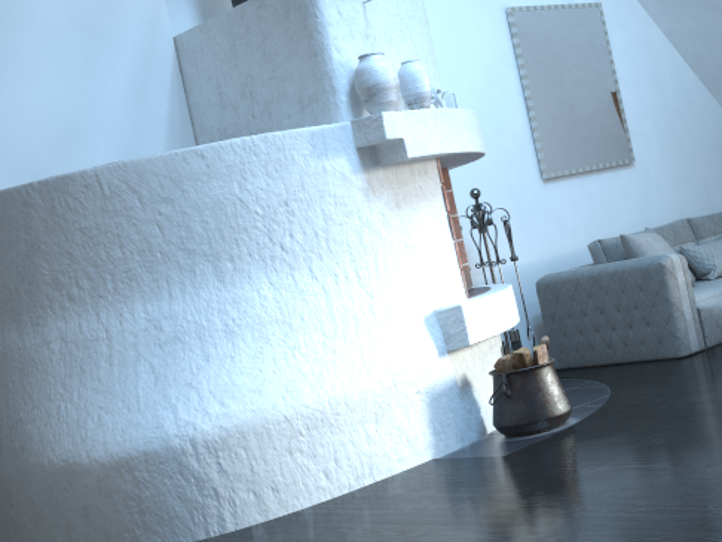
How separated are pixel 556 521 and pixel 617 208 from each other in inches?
209

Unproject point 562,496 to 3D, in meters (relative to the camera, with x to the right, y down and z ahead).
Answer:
(0.70, 0.79, 4.59)

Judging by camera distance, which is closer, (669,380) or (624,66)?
(669,380)

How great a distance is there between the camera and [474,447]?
6114mm

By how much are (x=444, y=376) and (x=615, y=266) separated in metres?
2.04

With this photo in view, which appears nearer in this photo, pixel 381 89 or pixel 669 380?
pixel 381 89

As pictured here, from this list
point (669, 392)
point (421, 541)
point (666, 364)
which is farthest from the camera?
point (666, 364)

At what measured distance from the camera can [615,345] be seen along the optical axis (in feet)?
25.8

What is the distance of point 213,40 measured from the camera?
675cm

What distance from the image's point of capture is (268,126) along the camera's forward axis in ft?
21.4

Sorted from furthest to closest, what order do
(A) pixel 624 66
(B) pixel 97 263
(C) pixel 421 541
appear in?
(A) pixel 624 66
(B) pixel 97 263
(C) pixel 421 541

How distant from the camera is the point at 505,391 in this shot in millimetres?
6079

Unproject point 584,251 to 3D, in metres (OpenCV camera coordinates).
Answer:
(1.54, -0.13, 8.99)

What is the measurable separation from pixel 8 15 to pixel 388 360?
2480mm

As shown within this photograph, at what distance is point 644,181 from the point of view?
9474mm

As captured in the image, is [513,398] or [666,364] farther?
[666,364]

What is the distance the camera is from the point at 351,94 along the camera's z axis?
242 inches

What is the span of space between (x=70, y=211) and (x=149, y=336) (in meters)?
0.66

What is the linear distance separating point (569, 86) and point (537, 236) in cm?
114

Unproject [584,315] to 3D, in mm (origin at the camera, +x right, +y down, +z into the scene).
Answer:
(1377, 276, 8042)

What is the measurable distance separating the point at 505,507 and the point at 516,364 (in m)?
1.56

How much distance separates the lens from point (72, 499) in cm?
553

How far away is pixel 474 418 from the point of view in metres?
6.35
